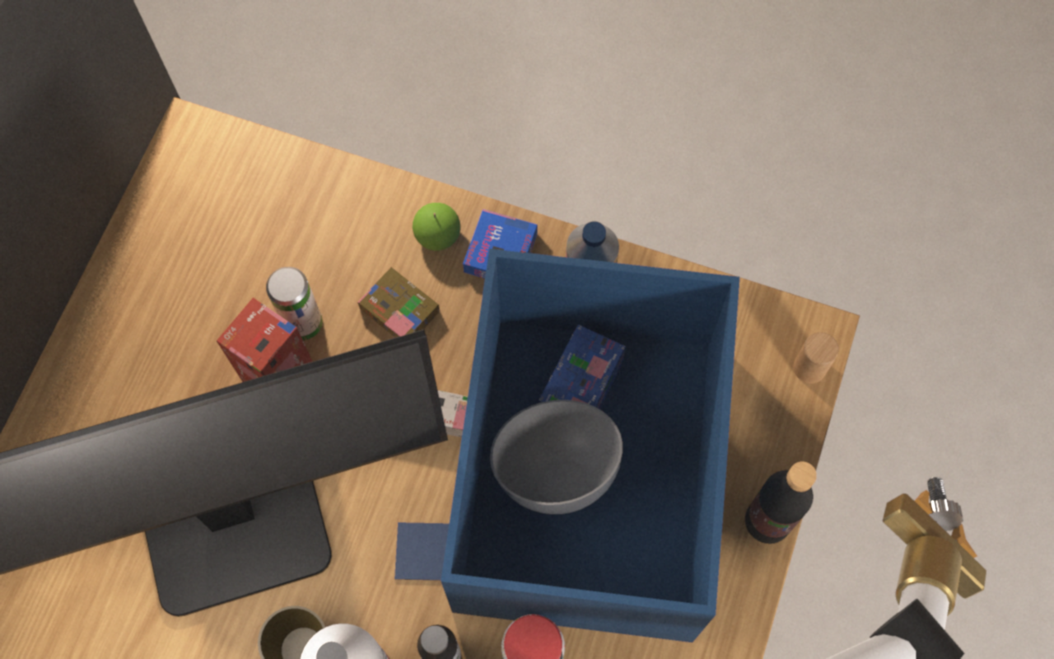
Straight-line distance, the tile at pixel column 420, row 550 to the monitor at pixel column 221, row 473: 0.3 meters.
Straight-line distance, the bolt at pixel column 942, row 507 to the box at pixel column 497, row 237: 0.7 meters.
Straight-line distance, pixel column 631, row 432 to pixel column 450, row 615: 0.3 meters.
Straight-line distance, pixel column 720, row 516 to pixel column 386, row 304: 0.6 meters.
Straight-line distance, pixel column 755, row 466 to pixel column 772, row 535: 0.1 meters.
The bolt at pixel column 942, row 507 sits 1.6 meters from the camera.
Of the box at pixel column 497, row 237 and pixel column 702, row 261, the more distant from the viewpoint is pixel column 702, row 261.
